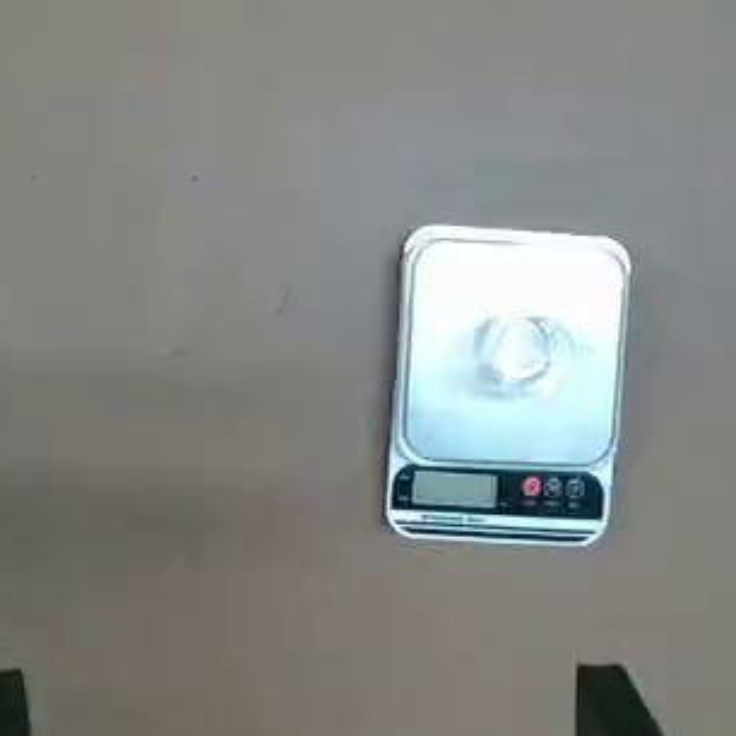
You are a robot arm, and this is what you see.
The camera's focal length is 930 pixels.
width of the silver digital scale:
141 millimetres
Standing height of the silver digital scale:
33 millimetres
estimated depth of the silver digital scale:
590 millimetres
